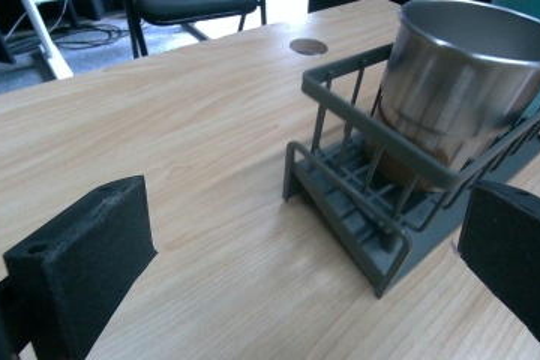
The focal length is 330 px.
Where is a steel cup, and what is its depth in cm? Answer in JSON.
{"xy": [468, 83], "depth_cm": 13.7}
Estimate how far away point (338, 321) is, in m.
0.18
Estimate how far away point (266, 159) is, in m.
0.27
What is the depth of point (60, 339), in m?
0.06
